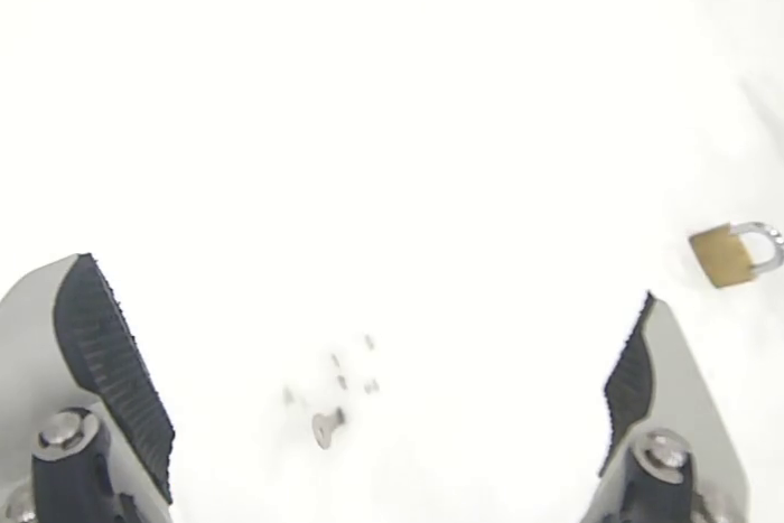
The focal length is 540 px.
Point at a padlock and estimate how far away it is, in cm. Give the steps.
Pixel: (721, 252)
Endpoints: (732, 224), (751, 281)
Apparent span = sqrt((751 - 732)^2 + (281 - 224)^2) = 60 px
Physical span: about 4.3 cm
Distance = focal length * physical span / apparent span = 540 * 4.3 / 60 = 38.7 cm
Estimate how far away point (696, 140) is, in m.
0.421
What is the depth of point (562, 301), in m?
0.362
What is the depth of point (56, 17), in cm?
31.6
